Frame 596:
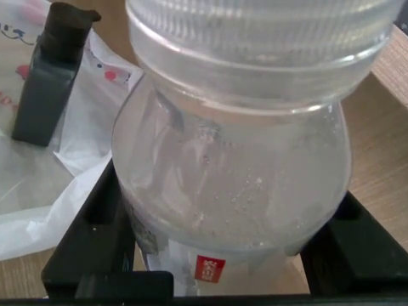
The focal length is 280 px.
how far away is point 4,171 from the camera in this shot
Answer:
around 25.1 cm
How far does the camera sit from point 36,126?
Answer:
around 26.6 cm
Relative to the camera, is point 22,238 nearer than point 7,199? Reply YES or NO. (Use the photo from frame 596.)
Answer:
YES
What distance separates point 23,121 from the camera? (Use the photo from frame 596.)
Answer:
around 25.9 cm
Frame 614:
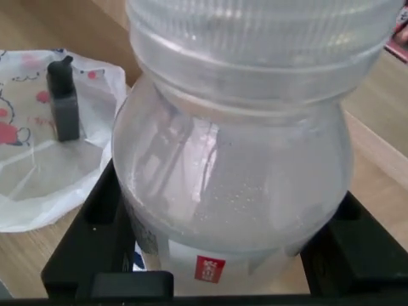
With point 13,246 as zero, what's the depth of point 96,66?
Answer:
around 10.8 cm
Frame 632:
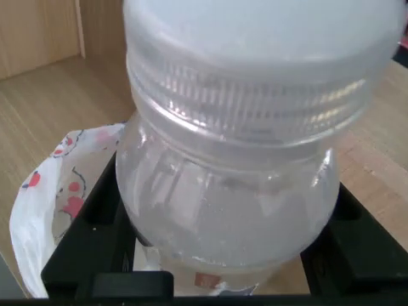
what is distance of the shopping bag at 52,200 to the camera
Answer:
around 34.1 cm
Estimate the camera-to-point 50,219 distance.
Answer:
around 32.8 cm
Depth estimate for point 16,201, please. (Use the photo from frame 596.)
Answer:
around 24.4 cm
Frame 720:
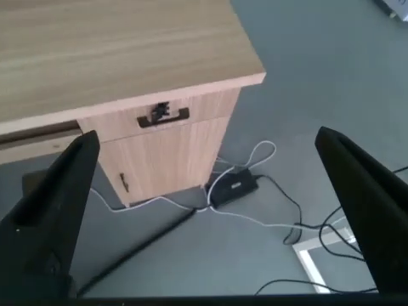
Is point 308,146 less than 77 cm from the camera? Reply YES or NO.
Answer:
NO
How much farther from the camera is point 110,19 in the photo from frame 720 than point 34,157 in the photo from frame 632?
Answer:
8.8 cm
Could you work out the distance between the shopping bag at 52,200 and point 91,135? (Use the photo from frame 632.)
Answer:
around 12.2 cm
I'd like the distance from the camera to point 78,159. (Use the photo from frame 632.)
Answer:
around 41.2 cm
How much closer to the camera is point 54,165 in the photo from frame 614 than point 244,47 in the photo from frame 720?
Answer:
14.3 cm
